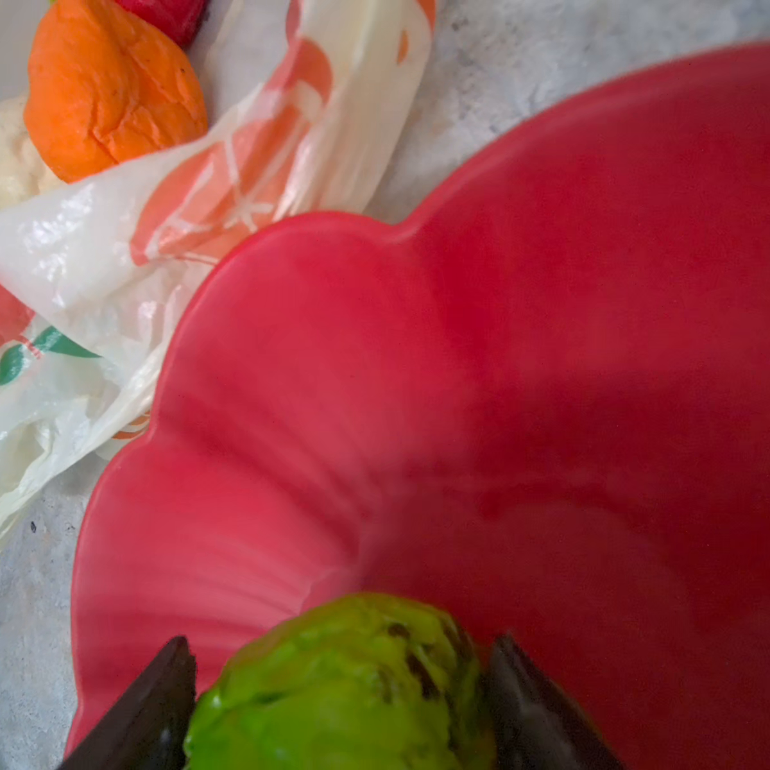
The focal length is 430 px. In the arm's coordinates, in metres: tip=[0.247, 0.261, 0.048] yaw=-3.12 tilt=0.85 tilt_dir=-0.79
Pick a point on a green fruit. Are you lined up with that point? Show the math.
Green fruit: at (346, 688)
Where the gripper would land if lowered straight down: (345, 652)
Offset right in the image: about 0.017 m
Offset up in the image: about 0.006 m, ignoring height (the point only appears below the landing spot because of the viewpoint)
Image right, in the arm's axes = (cos(yaw), sin(yaw)) = (cos(-3.12), sin(-3.12)) = (-1.000, -0.022)
Image up, in the arm's axes = (-sin(yaw), cos(yaw)) = (0.022, -1.000)
Move = offset right * image right + offset up * image up = 0.017 * (-1.000, -0.022) + 0.006 * (0.022, -1.000) = (-0.017, -0.006) m
New position = tip + move = (0.247, 0.261) + (-0.017, -0.006) = (0.230, 0.255) m
Distance to move = sqrt((-0.017)^2 + (-0.006)^2) = 0.018 m
Lined up (within 0.02 m)? 0.018 < 0.02, so yes
